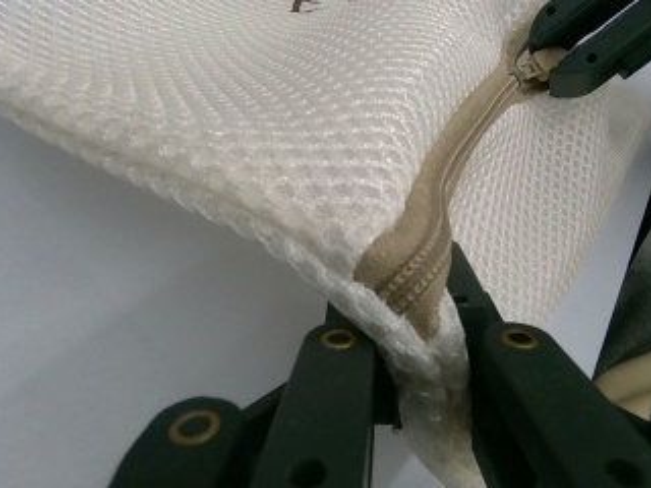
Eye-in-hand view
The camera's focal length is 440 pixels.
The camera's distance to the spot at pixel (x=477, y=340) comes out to 0.073 m.
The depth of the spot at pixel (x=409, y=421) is 0.078 m.
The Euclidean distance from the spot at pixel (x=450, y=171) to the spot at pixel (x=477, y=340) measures 0.058 m.
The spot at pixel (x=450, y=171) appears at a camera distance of 0.118 m.
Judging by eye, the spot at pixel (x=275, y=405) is 0.065 m from the camera.
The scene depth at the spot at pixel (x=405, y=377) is 0.074 m.
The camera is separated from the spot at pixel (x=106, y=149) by 0.084 m.
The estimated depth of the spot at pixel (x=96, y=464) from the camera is 0.086 m.
